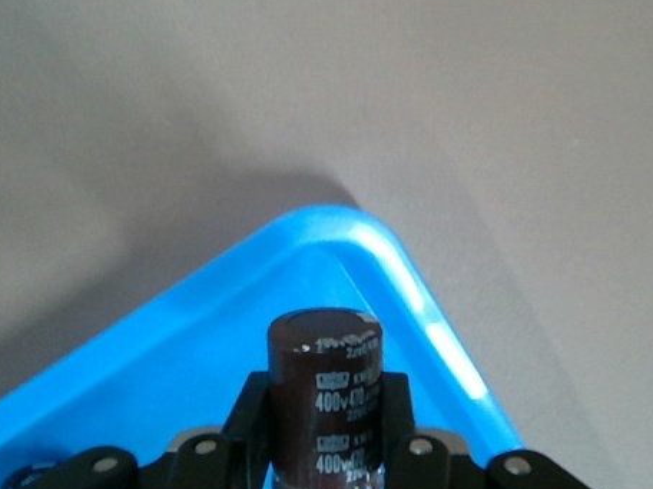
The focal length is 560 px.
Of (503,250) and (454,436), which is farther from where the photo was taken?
(503,250)

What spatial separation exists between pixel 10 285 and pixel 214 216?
81 mm

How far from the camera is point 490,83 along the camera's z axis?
23.6 centimetres

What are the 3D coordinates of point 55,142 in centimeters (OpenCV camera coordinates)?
(-10.1, -3.8, 21.0)

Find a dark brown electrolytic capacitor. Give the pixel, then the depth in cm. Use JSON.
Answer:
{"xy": [322, 391], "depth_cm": 13.1}

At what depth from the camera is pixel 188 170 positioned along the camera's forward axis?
0.222 meters

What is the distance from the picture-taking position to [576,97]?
24.5 cm

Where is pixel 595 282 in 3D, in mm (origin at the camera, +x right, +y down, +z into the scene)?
(135, 19, 272)

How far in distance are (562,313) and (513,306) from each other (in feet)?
0.093

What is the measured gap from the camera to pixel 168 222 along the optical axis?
8.86 inches

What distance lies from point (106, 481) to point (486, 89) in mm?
203

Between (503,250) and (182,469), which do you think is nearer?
(182,469)

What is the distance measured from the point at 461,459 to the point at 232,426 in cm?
5.3

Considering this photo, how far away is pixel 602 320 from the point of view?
0.279 metres

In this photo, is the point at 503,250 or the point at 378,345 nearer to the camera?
the point at 378,345

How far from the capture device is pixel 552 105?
24.4cm

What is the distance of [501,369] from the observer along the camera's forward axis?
27.4 centimetres

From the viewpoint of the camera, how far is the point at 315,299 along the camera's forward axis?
0.242 metres
